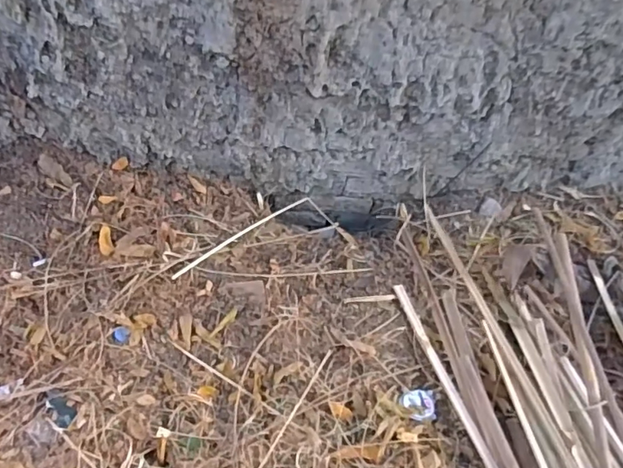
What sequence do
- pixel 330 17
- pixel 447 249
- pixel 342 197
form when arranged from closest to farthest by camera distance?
1. pixel 330 17
2. pixel 447 249
3. pixel 342 197

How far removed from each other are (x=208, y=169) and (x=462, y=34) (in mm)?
499

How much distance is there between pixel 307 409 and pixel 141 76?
59.3cm

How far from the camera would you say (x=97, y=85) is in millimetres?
837

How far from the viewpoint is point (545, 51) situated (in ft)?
2.676

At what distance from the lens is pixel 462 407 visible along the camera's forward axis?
79.9 centimetres

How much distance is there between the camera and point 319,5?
74.2cm

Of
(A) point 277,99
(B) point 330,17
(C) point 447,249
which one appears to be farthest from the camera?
(C) point 447,249

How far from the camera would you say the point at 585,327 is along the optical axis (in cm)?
85.9

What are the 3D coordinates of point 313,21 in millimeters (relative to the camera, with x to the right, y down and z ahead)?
(1, -312, 759)

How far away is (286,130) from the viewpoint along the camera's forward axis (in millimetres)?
915

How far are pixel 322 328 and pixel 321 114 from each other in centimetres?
36.4

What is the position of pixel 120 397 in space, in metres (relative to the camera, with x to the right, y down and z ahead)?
(-0.291, 0.248, 0.764)

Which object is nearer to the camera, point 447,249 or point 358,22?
point 358,22

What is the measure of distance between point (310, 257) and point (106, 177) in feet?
1.327

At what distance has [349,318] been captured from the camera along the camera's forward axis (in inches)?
34.27

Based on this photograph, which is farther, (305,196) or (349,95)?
(305,196)

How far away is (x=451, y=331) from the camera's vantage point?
878mm

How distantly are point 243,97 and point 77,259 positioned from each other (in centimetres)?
39.3

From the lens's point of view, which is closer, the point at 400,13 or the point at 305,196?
the point at 400,13

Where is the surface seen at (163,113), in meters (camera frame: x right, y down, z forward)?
(-0.257, -0.210, 0.883)

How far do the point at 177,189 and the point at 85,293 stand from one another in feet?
0.844

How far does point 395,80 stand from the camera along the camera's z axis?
837 millimetres
